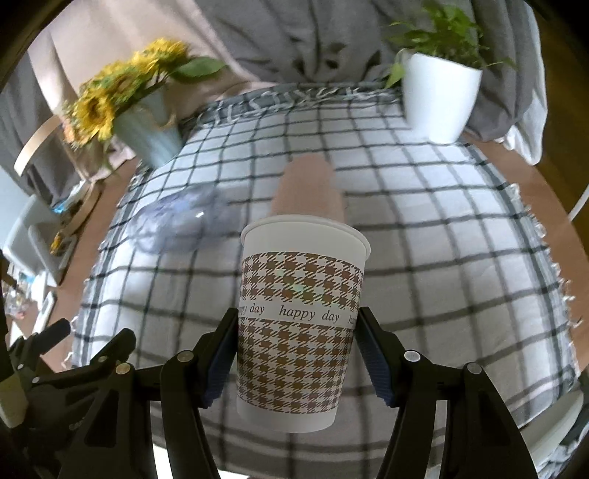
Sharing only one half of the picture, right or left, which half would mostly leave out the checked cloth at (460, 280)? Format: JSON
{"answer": "left"}
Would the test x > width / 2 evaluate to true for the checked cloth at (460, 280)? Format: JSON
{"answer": "yes"}
